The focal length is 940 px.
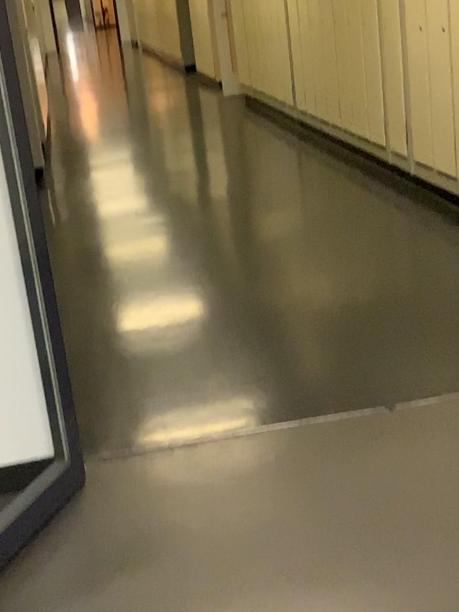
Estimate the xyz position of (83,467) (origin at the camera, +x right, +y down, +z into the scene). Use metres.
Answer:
(-0.45, 0.50, 2.91)

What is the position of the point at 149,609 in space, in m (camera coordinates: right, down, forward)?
(-0.19, 0.70, 2.24)

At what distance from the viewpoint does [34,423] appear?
9.10 ft

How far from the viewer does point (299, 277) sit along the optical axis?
4.47 meters

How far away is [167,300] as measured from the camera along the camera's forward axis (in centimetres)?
441

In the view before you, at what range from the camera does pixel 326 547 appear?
2.41m

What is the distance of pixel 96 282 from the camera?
4.74 metres

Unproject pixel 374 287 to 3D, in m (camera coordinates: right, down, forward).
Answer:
(0.64, -0.09, 4.19)

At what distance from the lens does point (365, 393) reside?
126 inches

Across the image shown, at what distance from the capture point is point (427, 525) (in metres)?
2.46

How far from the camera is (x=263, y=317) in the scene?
402 centimetres

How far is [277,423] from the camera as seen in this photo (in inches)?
120
